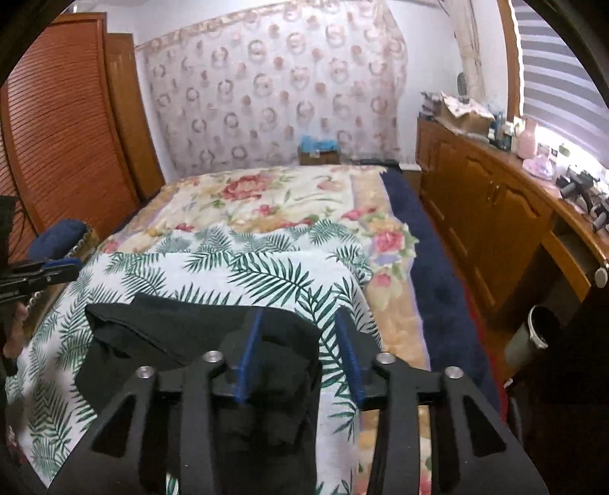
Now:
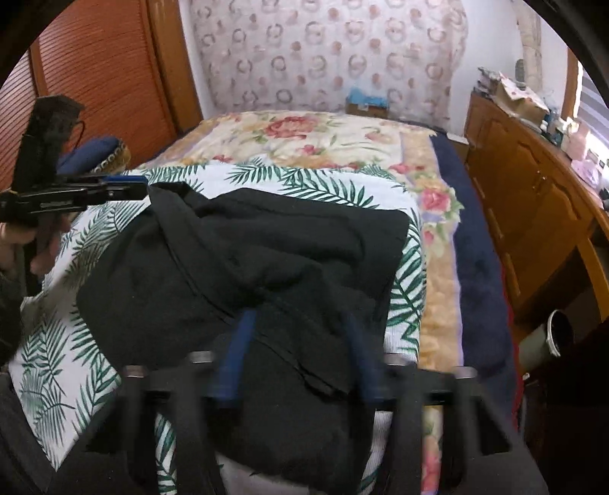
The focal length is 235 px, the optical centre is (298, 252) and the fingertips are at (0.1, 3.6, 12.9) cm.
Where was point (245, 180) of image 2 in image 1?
[200, 268]
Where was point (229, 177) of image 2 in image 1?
[186, 265]
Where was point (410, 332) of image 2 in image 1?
[343, 390]
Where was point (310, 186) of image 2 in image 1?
[253, 269]
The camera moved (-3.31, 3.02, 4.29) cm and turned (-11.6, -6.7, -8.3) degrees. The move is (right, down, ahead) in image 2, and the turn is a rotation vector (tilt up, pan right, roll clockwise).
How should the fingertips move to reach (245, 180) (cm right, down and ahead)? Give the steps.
Match in image 1: (200, 268)
Lens distortion: too large to triangulate
Depth ≈ 27.5 cm
Right of the camera ≈ -6.5 cm
Down from the camera ≈ -8.9 cm
Offset = (right, down, depth) - fingertips = (-6.5, -8.9, 27.5) - (0.1, 3.6, 12.9) = (-6.6, -12.5, 14.6) cm
Between the fingers? no
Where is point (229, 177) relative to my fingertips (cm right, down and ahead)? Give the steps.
Match in image 1: (186, 265)
Lens distortion: too large to triangulate
Depth ≈ 28.4 cm
Right of the camera ≈ -8.9 cm
Down from the camera ≈ -9.7 cm
Offset = (right, down, depth) - fingertips = (-8.9, -9.7, 28.4) - (0.1, 3.6, 12.9) = (-9.0, -13.3, 15.5) cm
Between the fingers? no
